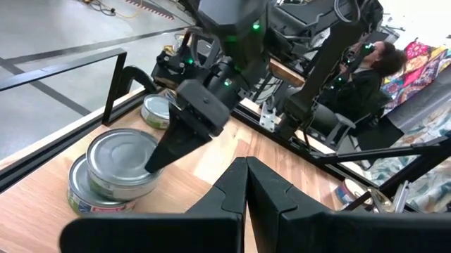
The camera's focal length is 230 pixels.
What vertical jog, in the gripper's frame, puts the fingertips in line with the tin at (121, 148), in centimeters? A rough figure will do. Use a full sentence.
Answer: The TCP, moving up or down in the tool frame to center on the tin at (121, 148), needs to go 6 centimeters down.
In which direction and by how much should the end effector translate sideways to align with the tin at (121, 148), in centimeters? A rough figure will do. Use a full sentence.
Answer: The side-to-side move that centers the gripper on the tin at (121, 148) is 13 centimeters to the left.
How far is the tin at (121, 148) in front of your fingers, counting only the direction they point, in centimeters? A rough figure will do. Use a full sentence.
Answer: Along the tool axis, the tin at (121, 148) sits beyond the tool tip by 14 centimeters.
